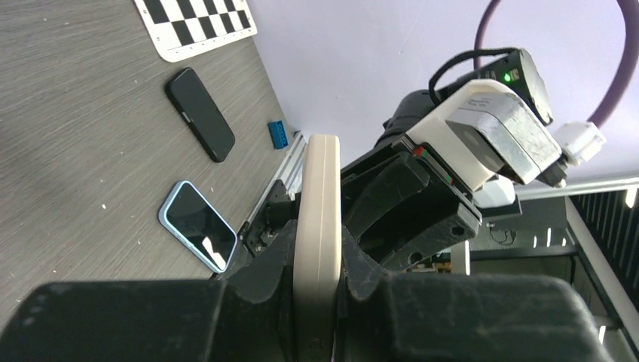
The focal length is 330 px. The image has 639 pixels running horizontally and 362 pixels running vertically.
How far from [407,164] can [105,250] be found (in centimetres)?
35.0

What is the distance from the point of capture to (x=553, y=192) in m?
0.832

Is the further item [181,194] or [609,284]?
[609,284]

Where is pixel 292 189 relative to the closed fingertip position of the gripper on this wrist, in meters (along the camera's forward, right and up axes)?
(0.652, -0.063, -0.001)

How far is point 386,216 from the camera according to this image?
226 mm

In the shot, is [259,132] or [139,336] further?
[259,132]

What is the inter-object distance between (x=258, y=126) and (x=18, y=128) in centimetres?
43.6

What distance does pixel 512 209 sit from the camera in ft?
1.594

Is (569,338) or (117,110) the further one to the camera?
(117,110)

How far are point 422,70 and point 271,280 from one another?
0.762m

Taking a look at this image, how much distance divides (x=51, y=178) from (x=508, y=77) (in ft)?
1.363

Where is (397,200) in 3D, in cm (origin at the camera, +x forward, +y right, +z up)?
(19.9, 4.8, -1.2)

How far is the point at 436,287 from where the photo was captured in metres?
0.033

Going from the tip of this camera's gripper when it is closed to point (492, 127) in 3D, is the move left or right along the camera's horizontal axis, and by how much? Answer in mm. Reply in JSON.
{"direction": "right", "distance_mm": 86}

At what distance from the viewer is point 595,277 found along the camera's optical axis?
3658mm

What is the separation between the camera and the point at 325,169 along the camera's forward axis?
10.6 centimetres

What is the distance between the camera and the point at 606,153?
0.757 metres

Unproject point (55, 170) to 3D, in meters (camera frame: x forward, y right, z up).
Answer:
(0.326, -0.268, 0.012)

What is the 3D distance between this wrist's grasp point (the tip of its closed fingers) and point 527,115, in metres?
0.113

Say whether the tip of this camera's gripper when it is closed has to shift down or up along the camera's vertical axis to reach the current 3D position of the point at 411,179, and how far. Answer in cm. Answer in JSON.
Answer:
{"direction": "up", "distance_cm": 1.9}

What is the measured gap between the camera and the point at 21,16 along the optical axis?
31.9 cm

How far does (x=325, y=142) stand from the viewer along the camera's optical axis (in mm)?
117

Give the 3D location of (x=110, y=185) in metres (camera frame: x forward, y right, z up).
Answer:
(0.378, -0.245, -0.005)

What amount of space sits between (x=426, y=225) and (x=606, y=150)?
2.688 feet

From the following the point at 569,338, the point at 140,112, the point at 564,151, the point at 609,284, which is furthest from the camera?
the point at 609,284

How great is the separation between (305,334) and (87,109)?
0.403 meters

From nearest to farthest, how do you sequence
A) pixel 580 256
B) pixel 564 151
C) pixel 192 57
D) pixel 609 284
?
1. pixel 564 151
2. pixel 192 57
3. pixel 609 284
4. pixel 580 256
